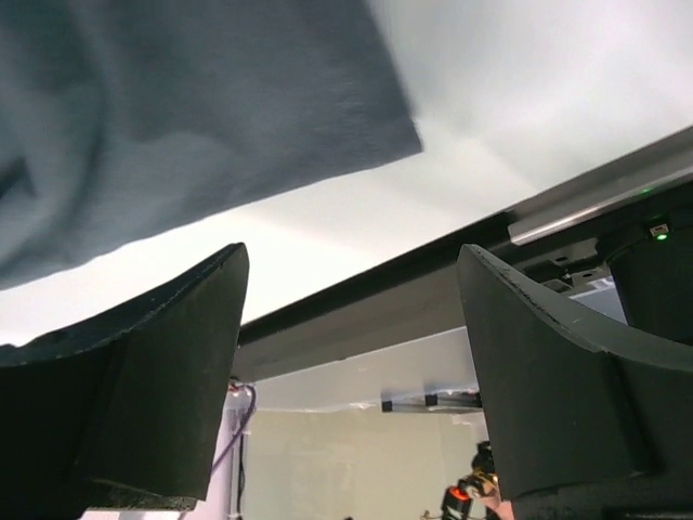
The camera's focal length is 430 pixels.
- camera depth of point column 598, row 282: 0.254m
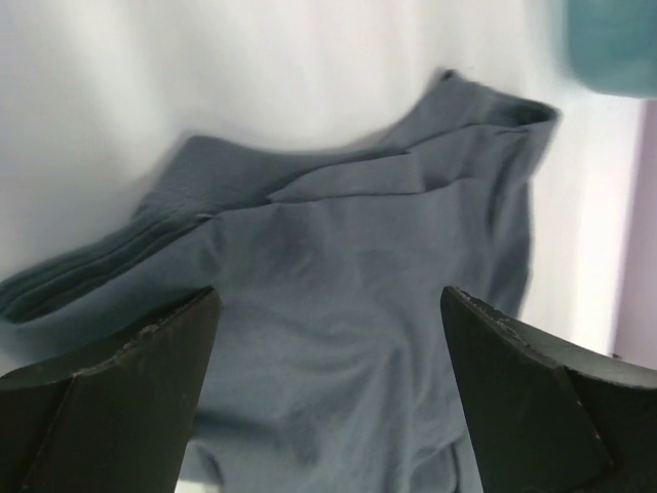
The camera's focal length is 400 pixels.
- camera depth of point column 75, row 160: 0.114m
